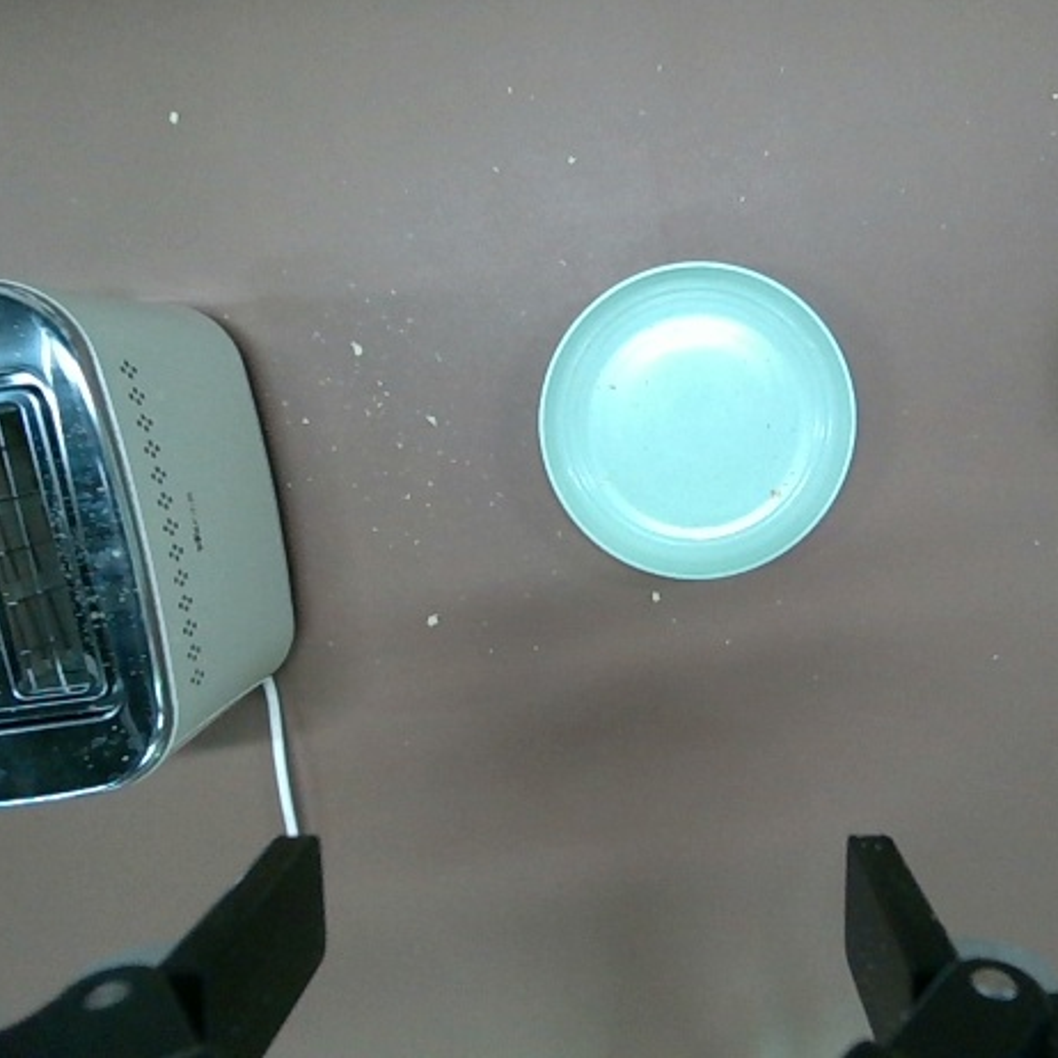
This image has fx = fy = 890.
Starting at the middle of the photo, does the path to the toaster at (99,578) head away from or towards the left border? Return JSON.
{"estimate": "towards"}
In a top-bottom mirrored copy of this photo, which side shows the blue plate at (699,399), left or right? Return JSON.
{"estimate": "right"}
